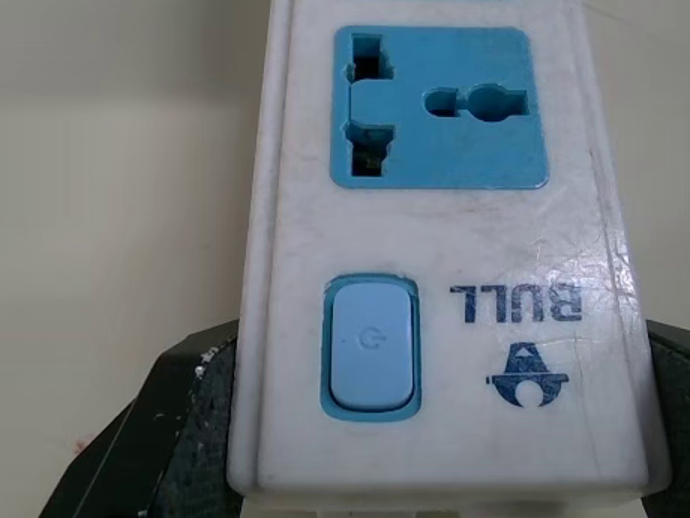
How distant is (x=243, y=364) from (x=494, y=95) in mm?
59

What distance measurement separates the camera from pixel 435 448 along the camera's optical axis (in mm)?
72

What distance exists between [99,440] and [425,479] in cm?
3.8

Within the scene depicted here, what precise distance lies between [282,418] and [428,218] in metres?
0.04

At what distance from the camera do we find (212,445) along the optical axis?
0.236 ft

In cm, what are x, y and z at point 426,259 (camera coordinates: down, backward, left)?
(0.0, -8.3, -1.2)

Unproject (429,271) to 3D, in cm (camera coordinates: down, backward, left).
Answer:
(0.2, -8.3, -1.2)

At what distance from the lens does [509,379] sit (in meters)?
0.07

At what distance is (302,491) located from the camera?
2.82 inches

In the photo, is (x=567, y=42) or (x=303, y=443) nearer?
(x=303, y=443)

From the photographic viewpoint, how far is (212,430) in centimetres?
7.2

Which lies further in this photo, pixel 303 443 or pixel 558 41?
pixel 558 41

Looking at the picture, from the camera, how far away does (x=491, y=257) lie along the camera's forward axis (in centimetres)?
8.3

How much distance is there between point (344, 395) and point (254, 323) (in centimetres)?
1.6

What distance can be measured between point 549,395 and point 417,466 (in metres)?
0.02

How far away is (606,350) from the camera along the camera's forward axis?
7.6cm

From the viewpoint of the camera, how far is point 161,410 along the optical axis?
0.222 feet

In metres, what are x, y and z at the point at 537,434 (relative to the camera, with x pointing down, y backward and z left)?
(0.022, -0.072, -0.024)

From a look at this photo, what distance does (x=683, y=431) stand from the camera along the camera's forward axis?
7.0cm

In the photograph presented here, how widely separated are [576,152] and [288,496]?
0.07 m
